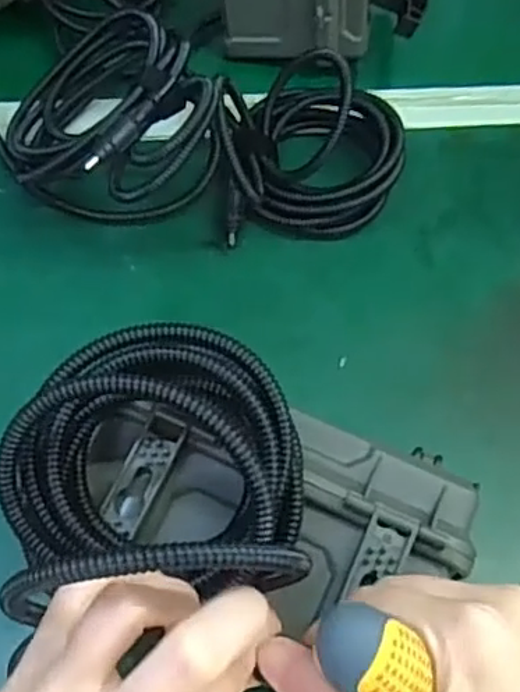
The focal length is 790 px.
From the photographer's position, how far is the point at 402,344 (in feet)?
1.65

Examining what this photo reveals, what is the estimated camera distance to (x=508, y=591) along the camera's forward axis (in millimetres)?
274

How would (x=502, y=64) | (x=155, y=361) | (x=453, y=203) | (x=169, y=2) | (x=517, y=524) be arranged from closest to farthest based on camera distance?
1. (x=155, y=361)
2. (x=517, y=524)
3. (x=453, y=203)
4. (x=169, y=2)
5. (x=502, y=64)

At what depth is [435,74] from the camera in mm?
1134

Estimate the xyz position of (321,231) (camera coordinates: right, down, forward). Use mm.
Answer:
(40, -76, 531)

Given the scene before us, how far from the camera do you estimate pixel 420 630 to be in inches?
10.15

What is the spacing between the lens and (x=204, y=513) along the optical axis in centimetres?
34.0

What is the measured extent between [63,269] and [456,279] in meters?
0.26

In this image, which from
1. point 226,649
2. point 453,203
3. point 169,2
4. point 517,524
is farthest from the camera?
point 169,2

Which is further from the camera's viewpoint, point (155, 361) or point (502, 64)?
point (502, 64)

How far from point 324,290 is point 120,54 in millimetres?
221

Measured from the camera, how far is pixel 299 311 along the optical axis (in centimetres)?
50.6

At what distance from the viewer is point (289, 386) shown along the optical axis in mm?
476

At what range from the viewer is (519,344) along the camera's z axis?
0.51 metres

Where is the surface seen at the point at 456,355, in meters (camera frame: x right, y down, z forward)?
(0.121, 0.006, 0.504)

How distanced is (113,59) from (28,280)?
17.4 centimetres

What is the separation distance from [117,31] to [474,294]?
0.30m

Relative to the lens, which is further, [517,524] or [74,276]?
[74,276]

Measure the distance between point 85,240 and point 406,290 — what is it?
0.700 feet

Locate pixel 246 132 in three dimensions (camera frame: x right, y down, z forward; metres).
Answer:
(-0.010, -0.145, 0.542)

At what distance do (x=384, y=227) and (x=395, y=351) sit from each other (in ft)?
0.32

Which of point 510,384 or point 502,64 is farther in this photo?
point 502,64

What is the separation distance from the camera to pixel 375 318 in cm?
51.2
